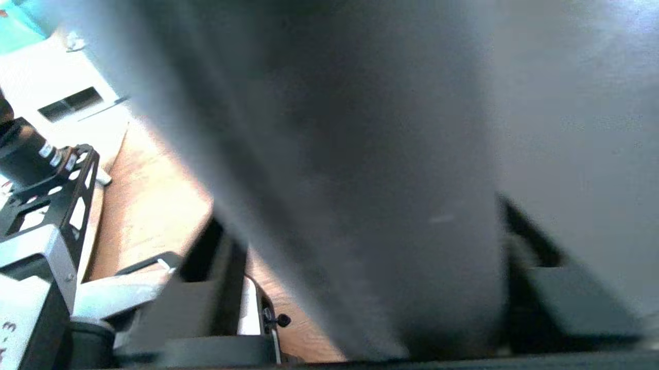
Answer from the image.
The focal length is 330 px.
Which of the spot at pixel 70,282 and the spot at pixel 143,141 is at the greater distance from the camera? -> spot at pixel 143,141
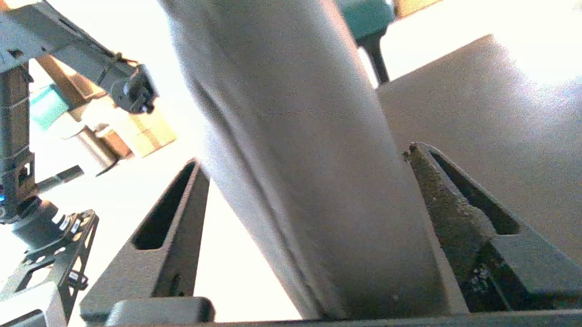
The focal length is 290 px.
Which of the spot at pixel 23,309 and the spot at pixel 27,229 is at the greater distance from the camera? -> spot at pixel 27,229
